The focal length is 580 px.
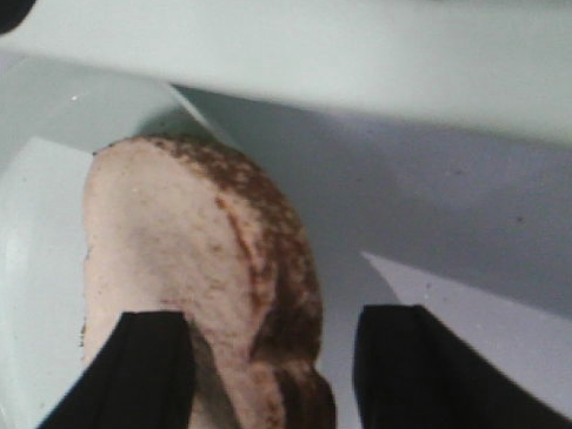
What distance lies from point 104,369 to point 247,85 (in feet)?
0.188

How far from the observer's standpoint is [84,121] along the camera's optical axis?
0.642ft

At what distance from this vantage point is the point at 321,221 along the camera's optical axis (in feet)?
0.492

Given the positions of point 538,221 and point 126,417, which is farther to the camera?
point 538,221

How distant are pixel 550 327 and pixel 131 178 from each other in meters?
0.097

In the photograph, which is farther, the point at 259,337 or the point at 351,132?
the point at 351,132

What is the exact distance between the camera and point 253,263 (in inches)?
4.23

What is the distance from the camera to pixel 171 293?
12.7cm

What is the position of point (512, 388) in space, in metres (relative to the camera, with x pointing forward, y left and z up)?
(0.085, -0.032, -0.025)

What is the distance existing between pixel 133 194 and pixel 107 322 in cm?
4.0

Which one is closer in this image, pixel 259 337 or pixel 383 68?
pixel 383 68

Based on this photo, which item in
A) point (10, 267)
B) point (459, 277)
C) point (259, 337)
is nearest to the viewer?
point (259, 337)

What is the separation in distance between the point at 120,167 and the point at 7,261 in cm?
12.5

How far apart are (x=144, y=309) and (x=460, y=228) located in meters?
0.075

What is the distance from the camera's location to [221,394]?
115 millimetres

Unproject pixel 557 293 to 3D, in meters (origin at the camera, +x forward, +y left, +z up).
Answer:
(0.121, -0.055, -0.016)

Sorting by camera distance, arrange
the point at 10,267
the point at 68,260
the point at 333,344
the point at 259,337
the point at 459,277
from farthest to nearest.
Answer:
the point at 10,267 > the point at 68,260 > the point at 333,344 > the point at 459,277 > the point at 259,337

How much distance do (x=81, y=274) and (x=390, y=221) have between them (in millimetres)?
122

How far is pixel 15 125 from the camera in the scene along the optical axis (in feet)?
0.694

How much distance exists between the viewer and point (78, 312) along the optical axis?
0.692 ft

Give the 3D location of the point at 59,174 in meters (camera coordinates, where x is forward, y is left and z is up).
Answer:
(0.211, 0.084, 0.015)

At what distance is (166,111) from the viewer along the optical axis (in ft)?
0.557

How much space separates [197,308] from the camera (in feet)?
0.392
